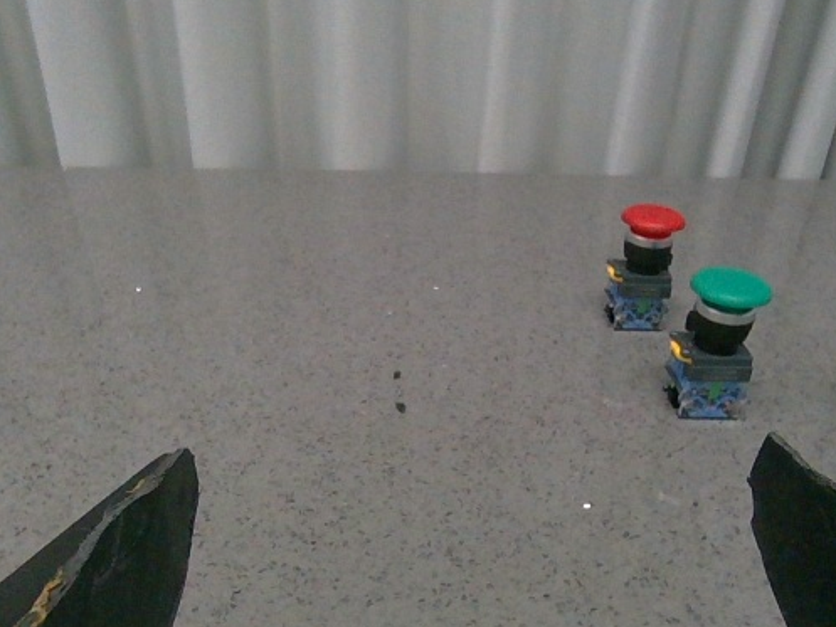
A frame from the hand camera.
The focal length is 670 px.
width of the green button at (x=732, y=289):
35 mm
